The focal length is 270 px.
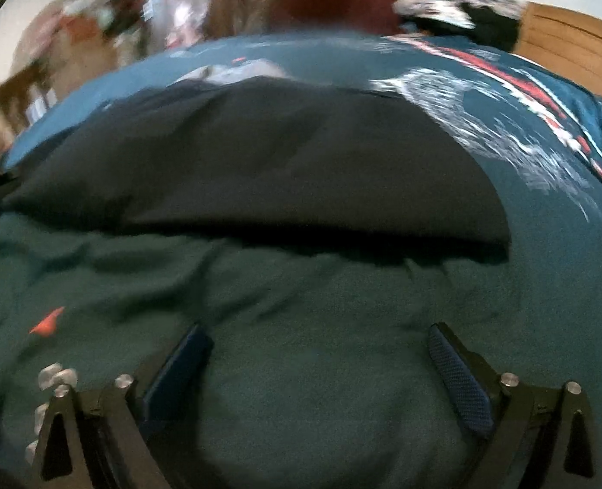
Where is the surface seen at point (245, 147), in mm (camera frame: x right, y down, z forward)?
(-39, -68, 172)

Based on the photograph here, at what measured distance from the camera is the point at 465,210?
13.6cm

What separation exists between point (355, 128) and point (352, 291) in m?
0.133

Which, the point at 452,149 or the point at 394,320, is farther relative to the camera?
the point at 452,149

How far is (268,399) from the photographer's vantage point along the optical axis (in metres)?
0.088

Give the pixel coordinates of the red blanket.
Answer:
(331, 0)

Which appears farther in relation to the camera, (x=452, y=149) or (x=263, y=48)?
(x=263, y=48)

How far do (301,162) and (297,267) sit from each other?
0.074m

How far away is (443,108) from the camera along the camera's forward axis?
0.279 m

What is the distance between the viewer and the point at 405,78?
363 mm

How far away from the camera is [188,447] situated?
0.214 feet

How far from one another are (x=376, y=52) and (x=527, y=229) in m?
0.594

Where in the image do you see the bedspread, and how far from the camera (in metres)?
[318, 306], 0.118 metres

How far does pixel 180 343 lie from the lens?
88mm

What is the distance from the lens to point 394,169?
156mm

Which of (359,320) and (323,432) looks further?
(359,320)

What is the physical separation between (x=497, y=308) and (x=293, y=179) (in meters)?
0.142

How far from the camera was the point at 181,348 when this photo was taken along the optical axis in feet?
0.283

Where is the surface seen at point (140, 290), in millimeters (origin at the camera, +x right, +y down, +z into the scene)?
(-85, 24, 120)
